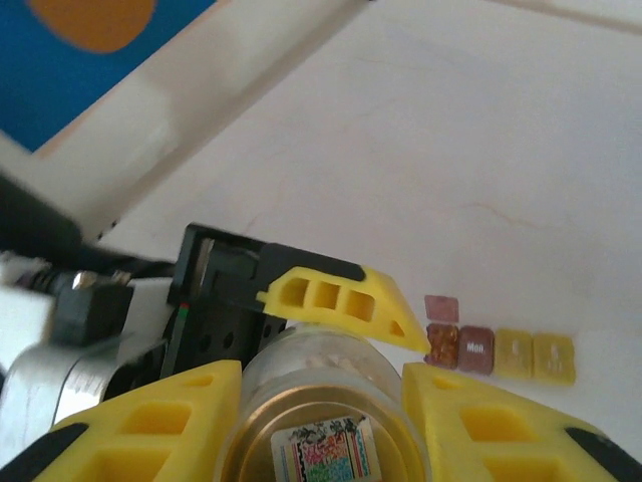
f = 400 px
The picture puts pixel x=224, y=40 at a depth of 64.2 centimetres.
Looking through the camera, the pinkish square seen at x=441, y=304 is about 33.7 centimetres away.
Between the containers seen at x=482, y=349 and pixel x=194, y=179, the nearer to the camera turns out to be the containers seen at x=482, y=349.
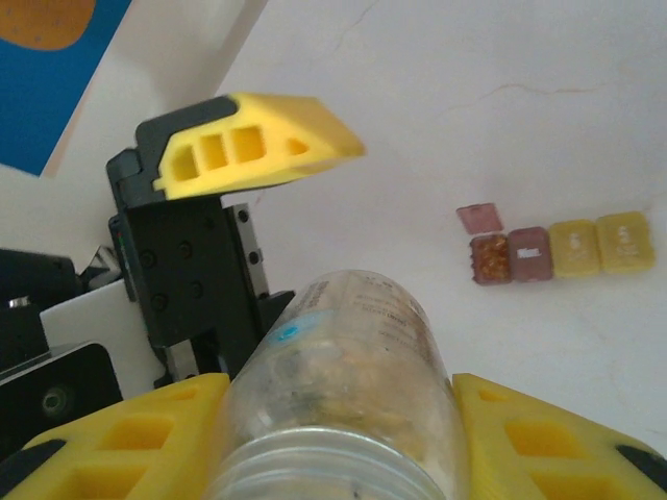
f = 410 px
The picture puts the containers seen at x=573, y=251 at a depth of 28.5 centimetres.
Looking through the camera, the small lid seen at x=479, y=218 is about 30.6 centimetres away.
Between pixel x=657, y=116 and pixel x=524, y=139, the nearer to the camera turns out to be pixel x=657, y=116.
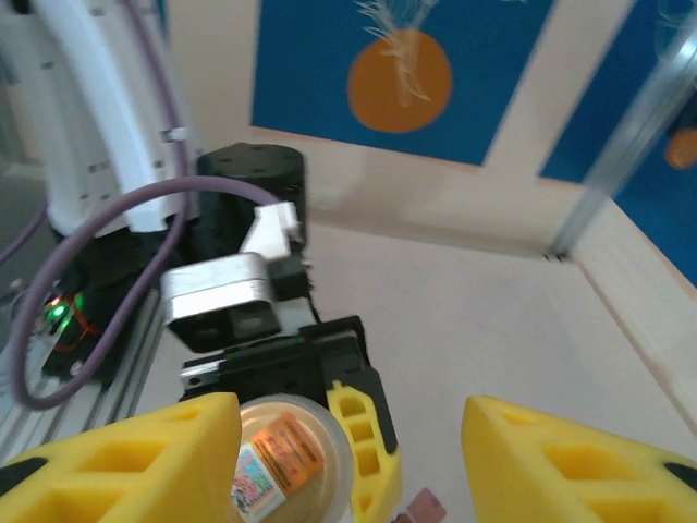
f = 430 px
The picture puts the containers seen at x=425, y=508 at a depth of 38.0 centimetres.
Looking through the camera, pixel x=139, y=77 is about 27.8 centimetres away.
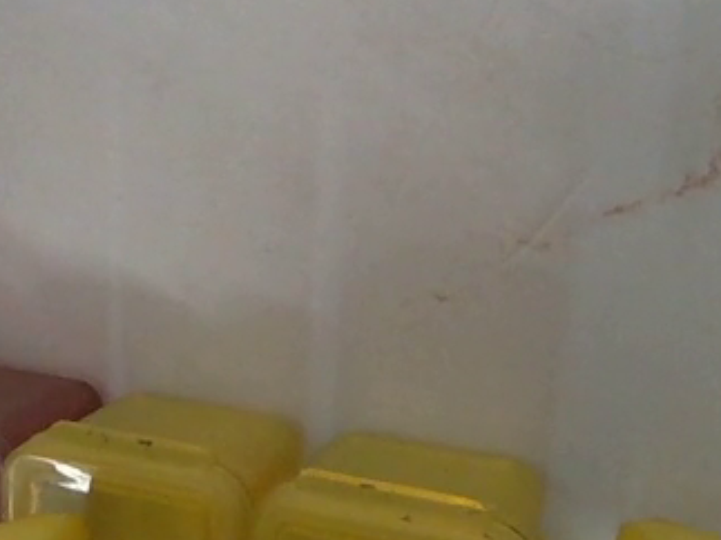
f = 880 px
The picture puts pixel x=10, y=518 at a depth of 9.5 centimetres.
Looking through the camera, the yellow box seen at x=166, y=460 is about 9.2 centimetres away.
